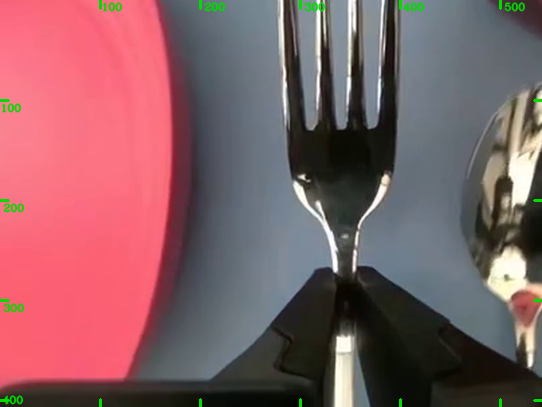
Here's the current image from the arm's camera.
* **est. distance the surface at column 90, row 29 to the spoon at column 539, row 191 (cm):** 16
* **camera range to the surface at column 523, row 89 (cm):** 11
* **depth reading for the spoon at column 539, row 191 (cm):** 10
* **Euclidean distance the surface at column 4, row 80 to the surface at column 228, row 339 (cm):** 14
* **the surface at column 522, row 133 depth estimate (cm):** 10
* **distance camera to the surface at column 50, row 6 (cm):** 18
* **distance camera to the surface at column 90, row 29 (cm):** 17
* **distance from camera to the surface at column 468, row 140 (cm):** 11
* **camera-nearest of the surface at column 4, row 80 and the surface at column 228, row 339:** surface at column 228, row 339
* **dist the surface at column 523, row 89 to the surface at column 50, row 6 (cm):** 17
